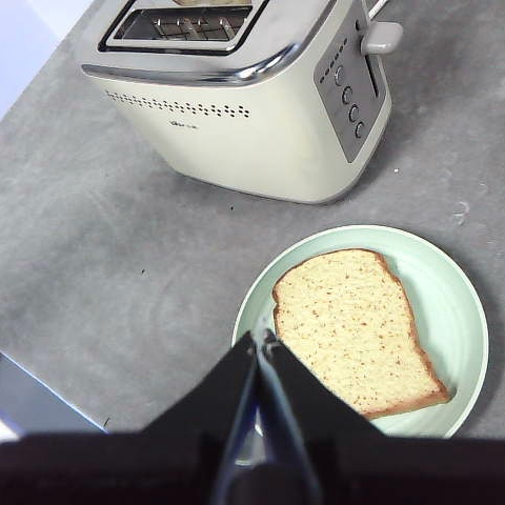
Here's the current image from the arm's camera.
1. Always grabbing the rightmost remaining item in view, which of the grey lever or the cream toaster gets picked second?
the cream toaster
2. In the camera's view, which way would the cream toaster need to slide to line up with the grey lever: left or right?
right
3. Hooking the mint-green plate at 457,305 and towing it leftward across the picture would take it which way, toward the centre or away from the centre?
toward the centre
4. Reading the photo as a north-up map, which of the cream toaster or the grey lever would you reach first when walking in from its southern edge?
the cream toaster
